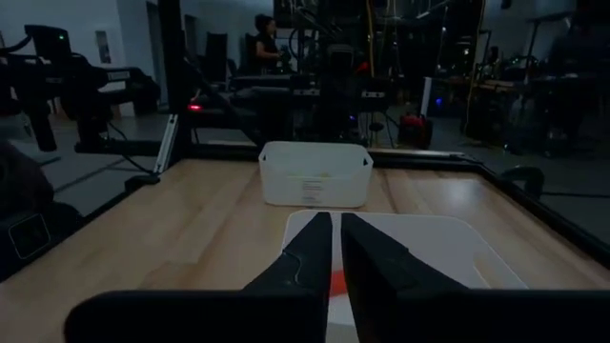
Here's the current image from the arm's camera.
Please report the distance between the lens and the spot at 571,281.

37.1 cm

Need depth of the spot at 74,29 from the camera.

486.7 cm

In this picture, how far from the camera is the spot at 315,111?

70.3 cm

